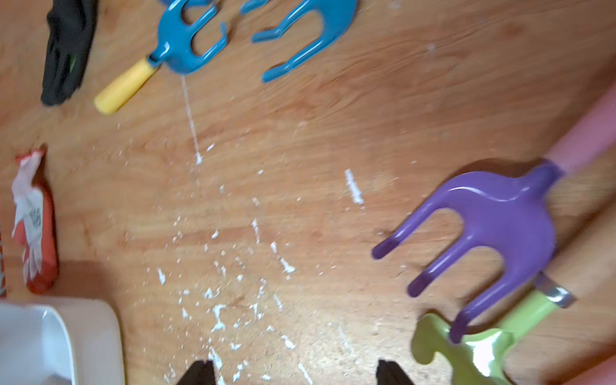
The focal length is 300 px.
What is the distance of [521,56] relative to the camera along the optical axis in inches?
7.46

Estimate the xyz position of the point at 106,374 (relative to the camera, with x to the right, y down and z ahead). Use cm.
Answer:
(-24.7, 20.8, 34.5)

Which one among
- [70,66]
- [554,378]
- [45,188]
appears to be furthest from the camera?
[45,188]

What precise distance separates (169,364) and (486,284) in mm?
342

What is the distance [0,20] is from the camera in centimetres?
56.1

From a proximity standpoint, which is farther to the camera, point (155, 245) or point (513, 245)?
point (155, 245)

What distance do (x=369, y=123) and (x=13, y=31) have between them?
26.87 inches

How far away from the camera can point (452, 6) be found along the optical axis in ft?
0.682

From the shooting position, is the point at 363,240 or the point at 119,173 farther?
the point at 119,173

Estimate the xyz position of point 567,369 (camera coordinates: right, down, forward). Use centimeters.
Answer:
(15.6, 9.9, 17.5)

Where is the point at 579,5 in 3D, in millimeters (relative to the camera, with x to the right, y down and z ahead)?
(154, -98, 178)

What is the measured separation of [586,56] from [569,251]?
104 millimetres

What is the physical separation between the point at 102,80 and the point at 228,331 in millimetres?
352

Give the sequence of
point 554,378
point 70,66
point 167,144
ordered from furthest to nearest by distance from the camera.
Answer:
point 70,66 → point 167,144 → point 554,378

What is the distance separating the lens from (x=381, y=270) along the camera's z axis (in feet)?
0.741

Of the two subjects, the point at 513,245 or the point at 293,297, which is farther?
the point at 293,297

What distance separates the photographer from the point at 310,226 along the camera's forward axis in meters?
0.254

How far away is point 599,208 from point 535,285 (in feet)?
0.176

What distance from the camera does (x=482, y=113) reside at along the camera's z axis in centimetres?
19.8

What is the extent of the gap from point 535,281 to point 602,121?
86mm

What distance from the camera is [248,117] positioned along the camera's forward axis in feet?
0.940

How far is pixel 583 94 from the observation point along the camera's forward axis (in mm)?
176

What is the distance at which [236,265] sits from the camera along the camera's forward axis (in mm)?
291
